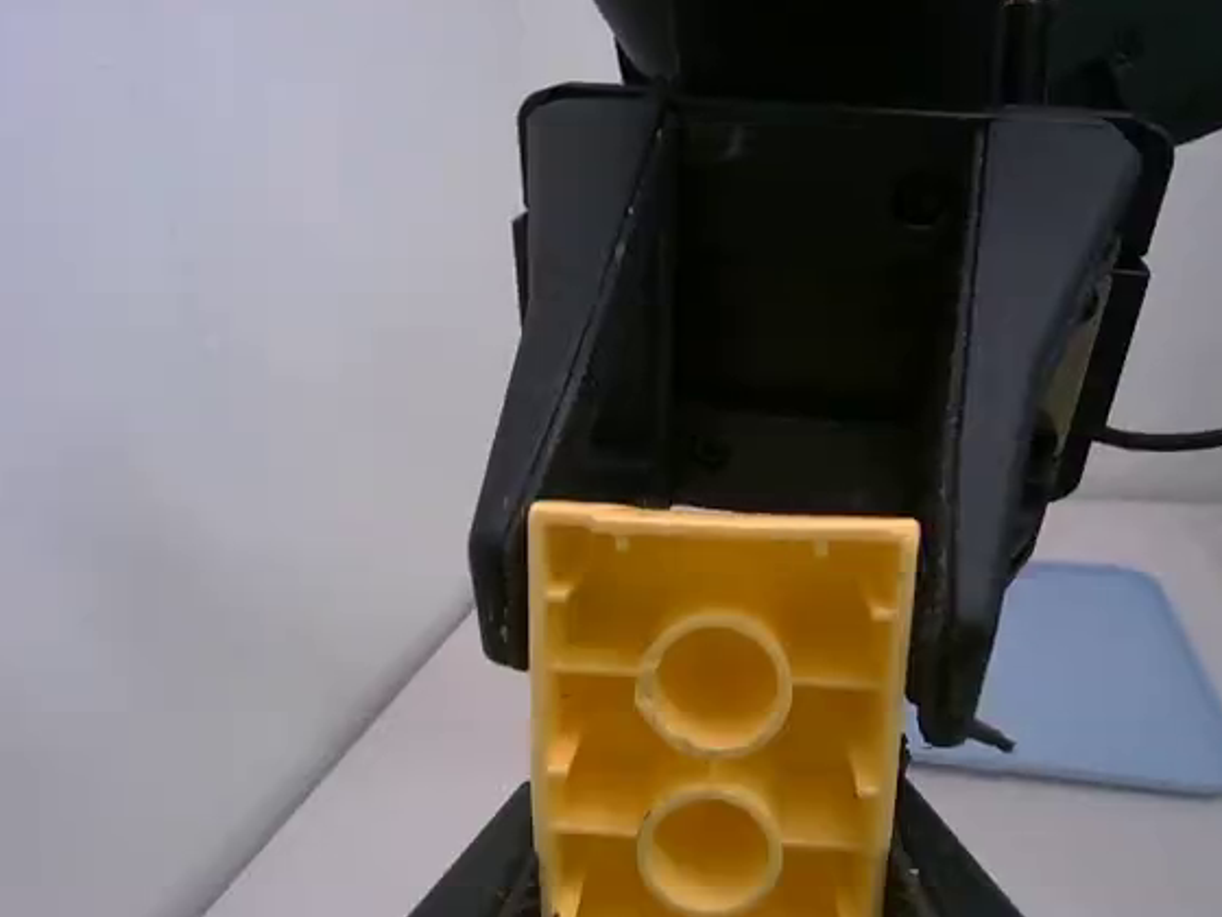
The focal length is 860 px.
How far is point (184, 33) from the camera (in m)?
0.447
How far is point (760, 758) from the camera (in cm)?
7.7
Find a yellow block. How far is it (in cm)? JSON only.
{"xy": [719, 653], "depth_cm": 7.5}
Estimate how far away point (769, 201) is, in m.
0.126
